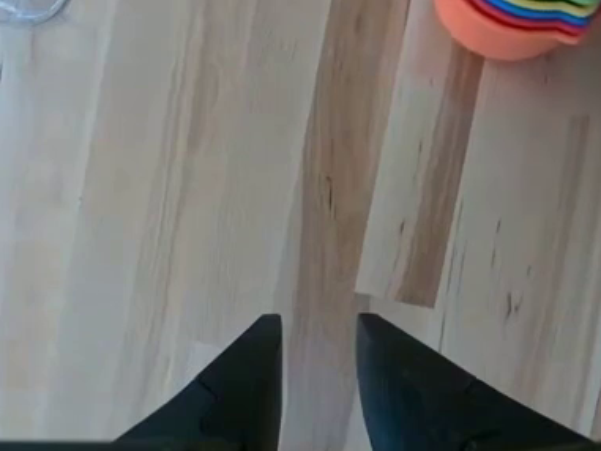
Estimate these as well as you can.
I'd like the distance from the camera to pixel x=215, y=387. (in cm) Approximately 7.0 centimetres.
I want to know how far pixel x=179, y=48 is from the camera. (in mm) Approximately 314 millimetres.
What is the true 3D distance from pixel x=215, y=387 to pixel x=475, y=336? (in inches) Approximately 9.2 inches.
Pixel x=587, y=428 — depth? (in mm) Approximately 263 millimetres.
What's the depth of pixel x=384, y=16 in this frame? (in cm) Approximately 29.2 centimetres.
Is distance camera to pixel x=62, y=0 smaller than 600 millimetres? Yes.
